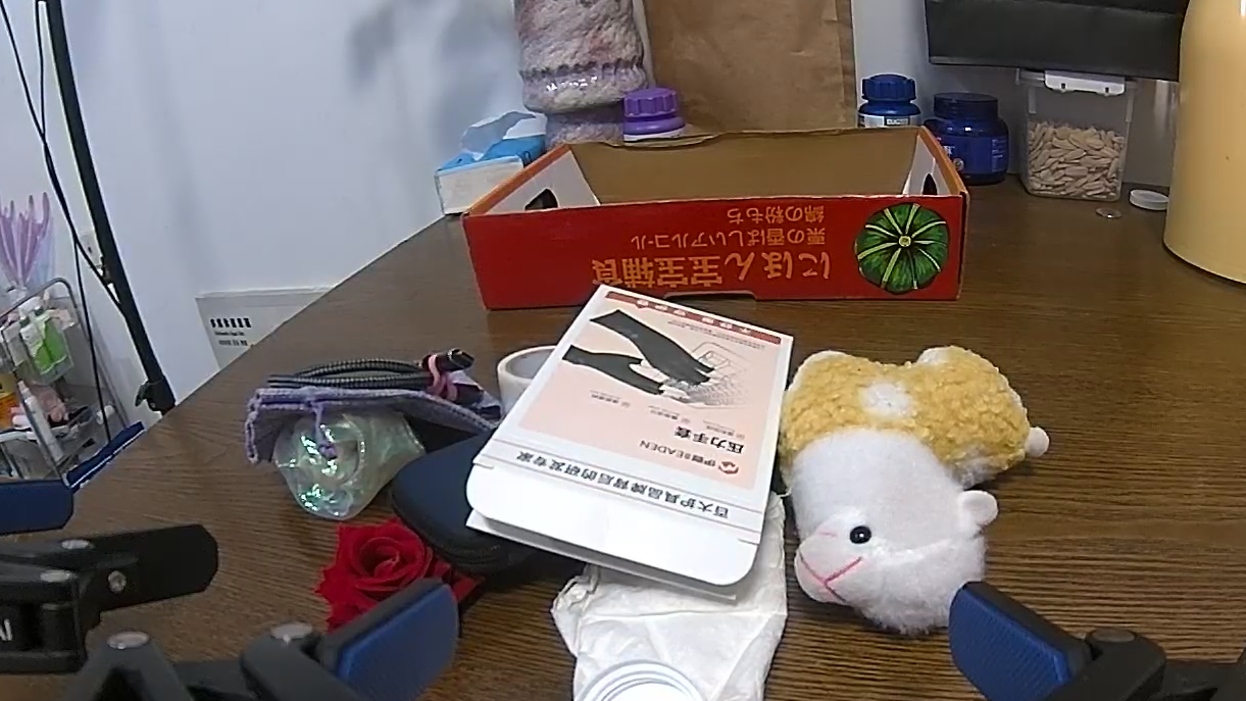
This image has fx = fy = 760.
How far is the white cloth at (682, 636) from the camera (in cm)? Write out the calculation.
Physical size: about 7.5 cm
Edge pixels: (575, 678), (786, 596)
Apparent size = sqrt((786 - 575)^2 + (678 - 596)^2) = 226 px
Distance from the camera = focal length * physical size / apparent size = 760 * 7.5 / 226 = 25.2 cm
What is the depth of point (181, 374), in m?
1.34
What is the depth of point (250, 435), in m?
0.32
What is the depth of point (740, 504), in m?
0.25
